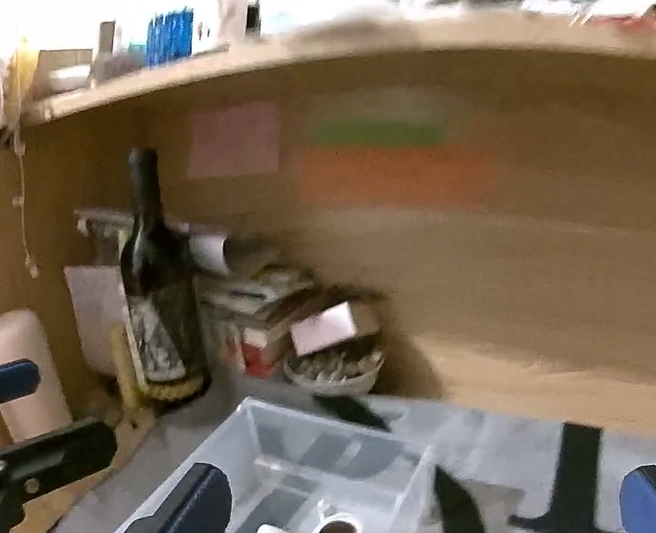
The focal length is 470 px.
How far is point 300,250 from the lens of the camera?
560 mm

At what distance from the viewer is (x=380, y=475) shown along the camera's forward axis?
33.3 cm

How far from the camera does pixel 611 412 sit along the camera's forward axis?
0.422 m

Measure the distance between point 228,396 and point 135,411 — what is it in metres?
0.138

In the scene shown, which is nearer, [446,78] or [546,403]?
[446,78]

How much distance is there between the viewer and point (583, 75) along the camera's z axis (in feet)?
0.896

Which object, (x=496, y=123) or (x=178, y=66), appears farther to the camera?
(x=496, y=123)

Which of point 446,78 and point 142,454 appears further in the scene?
point 142,454

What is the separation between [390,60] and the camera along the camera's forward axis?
0.905ft

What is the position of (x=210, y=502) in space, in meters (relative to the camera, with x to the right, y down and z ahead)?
(-0.030, 0.053, 0.097)

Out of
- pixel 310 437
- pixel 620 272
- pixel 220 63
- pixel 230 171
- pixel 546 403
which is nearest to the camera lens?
pixel 220 63

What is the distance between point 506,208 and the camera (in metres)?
0.434

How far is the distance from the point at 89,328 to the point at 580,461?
0.578m

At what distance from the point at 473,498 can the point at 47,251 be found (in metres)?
0.535

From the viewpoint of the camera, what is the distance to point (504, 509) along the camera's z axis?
31.9 centimetres

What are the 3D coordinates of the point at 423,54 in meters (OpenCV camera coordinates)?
(0.049, -0.125, 0.249)

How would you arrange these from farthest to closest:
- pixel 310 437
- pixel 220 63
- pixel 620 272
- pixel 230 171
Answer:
1. pixel 230 171
2. pixel 620 272
3. pixel 310 437
4. pixel 220 63

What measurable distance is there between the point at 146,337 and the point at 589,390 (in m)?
0.464

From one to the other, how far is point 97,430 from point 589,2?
339 mm

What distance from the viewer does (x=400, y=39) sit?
0.229 metres

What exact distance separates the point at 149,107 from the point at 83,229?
0.165 metres

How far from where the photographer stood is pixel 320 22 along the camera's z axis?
22.9cm

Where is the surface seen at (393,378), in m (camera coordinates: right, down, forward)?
(0.077, 0.134, 0.542)
